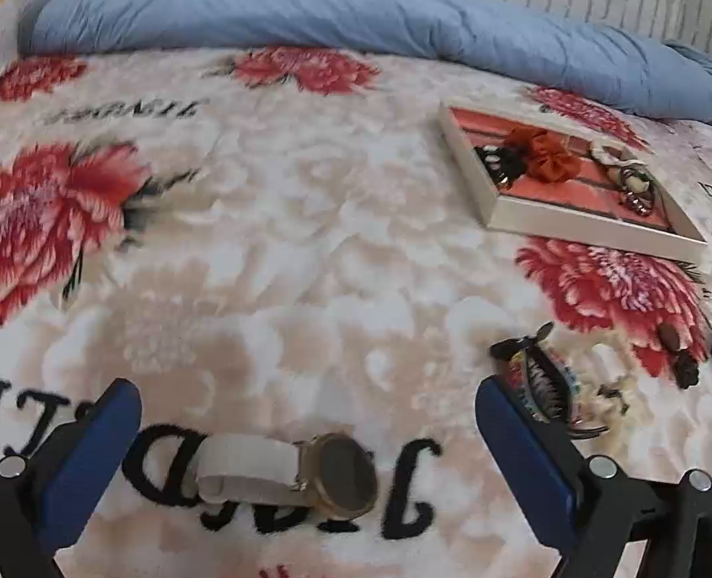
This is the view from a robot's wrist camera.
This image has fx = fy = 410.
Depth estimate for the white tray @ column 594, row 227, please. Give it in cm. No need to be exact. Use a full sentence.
In camera coordinates, the white tray @ column 594, row 227 has a depth of 34 centimetres.
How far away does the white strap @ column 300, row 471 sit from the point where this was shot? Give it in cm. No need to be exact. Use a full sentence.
The white strap @ column 300, row 471 sits 16 centimetres from the camera.
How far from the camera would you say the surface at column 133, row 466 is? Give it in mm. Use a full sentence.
The camera sees the surface at column 133, row 466 at a depth of 166 millimetres.
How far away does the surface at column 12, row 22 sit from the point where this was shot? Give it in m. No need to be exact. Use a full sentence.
From the viewpoint of this photo, the surface at column 12, row 22 is 0.52 metres away.
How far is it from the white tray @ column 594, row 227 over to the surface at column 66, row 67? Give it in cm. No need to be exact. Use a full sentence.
The white tray @ column 594, row 227 and the surface at column 66, row 67 are 96 centimetres apart.
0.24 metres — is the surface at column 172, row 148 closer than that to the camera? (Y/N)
N
